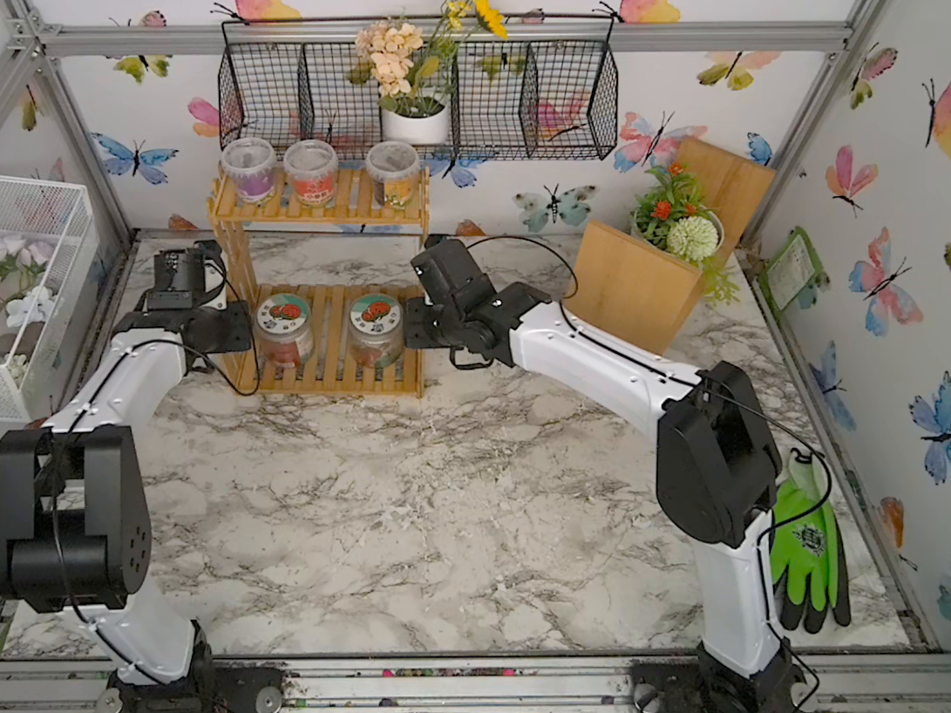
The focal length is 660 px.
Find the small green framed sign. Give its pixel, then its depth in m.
(798, 264), 1.121 m
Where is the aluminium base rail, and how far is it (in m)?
(893, 702), 0.764 m
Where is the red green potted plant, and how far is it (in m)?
(673, 218), 0.939 m
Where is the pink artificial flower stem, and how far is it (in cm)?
(3, 265), 75.6 cm
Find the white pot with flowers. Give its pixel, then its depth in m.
(409, 64), 0.837 m
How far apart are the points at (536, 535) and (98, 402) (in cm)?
59.7
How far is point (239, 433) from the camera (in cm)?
97.7
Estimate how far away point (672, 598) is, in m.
0.831
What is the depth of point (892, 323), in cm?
91.1
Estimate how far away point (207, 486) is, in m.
0.926
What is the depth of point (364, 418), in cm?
99.2
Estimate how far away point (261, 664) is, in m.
0.779
